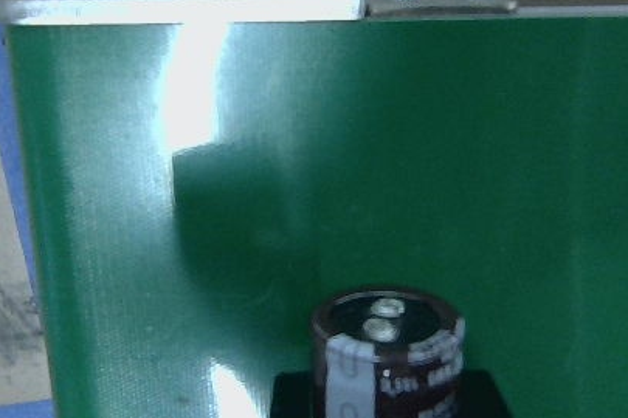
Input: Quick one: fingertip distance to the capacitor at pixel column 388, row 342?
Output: 3.8 cm
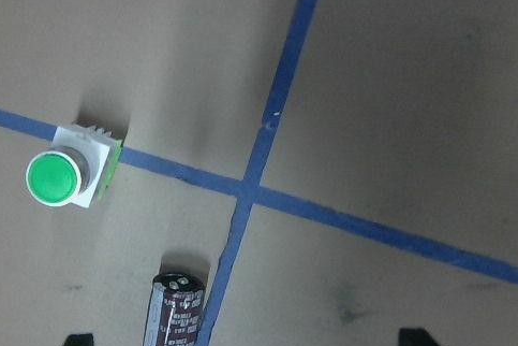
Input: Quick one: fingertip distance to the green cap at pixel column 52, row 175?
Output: 12.6 cm
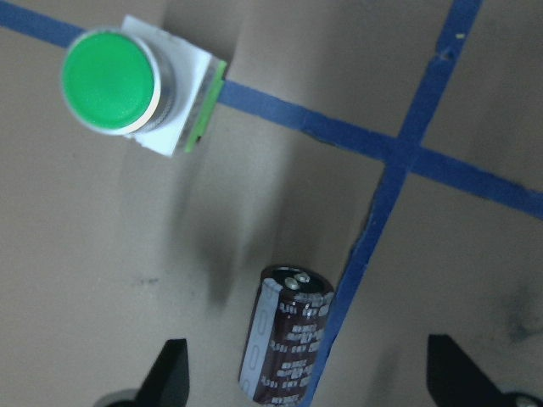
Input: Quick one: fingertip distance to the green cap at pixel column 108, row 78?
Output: 12.1 cm
